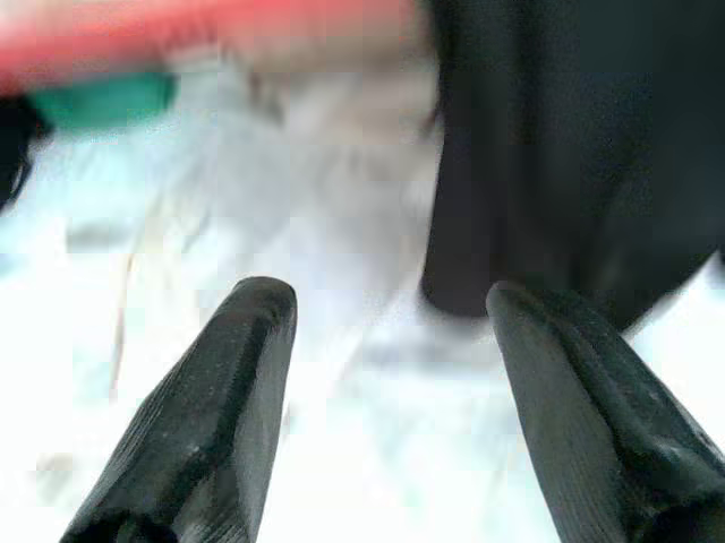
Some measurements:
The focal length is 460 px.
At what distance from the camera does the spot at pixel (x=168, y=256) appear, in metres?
1.075
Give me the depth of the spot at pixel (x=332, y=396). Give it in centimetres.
82.6
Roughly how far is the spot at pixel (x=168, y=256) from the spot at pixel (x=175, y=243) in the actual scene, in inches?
1.4
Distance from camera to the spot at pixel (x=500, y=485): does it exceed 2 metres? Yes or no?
No
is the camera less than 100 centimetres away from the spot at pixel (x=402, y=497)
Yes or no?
Yes
